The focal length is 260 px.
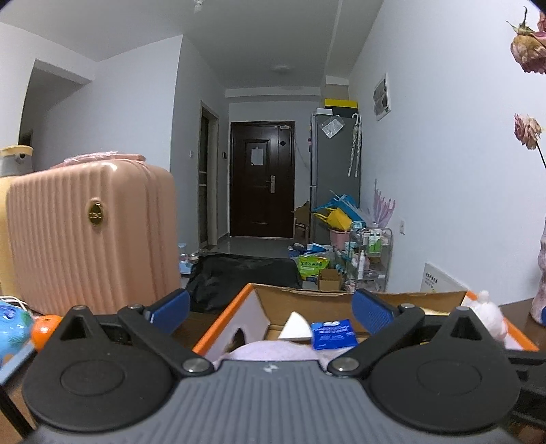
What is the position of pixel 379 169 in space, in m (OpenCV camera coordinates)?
(0.935, -0.508, 2.049)

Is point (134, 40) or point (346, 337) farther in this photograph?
point (134, 40)

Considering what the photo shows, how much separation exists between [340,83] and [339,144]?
47.21 inches

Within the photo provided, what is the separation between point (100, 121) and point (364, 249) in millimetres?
3122

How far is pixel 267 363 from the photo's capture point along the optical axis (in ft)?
0.20

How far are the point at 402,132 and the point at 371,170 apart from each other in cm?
80.3

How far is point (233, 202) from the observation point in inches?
183.13

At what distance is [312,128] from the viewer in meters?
2.69

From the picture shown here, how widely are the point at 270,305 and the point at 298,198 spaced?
4291 mm

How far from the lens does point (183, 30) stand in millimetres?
2061

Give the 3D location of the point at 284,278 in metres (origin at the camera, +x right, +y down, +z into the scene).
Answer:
(0.052, 0.202, 1.023)

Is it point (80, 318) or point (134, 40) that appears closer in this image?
point (80, 318)

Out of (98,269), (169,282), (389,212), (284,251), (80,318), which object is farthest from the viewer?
(284,251)

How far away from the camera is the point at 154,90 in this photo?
88.81 inches

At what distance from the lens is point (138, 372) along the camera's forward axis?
0.05 metres

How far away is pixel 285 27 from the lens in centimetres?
213.0

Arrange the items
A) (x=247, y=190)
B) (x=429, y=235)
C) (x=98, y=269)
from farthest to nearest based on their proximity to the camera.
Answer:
1. (x=247, y=190)
2. (x=429, y=235)
3. (x=98, y=269)

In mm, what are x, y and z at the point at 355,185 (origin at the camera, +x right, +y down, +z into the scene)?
(938, -473, 2729)

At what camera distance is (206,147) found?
3704 mm

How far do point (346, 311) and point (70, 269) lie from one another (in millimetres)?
373

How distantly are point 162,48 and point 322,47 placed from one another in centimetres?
190.3

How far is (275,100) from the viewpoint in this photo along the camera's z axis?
4.22 m
